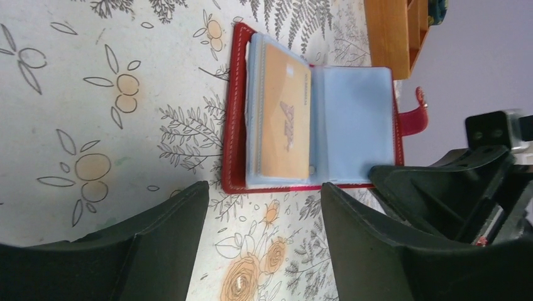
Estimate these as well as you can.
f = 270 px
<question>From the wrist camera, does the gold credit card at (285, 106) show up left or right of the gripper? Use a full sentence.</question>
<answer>Relative to my fingers, the gold credit card at (285, 106) is on my right.</answer>
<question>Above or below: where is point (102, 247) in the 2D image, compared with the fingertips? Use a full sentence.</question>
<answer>Point (102, 247) appears below the fingertips in the 2D image.</answer>
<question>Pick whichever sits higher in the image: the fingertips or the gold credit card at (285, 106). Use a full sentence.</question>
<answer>The gold credit card at (285, 106) is higher in the image.</answer>
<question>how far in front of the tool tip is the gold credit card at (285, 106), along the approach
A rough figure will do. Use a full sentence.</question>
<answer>In the gripper's forward direction, the gap from the tips to the gold credit card at (285, 106) measures 6 centimeters.</answer>
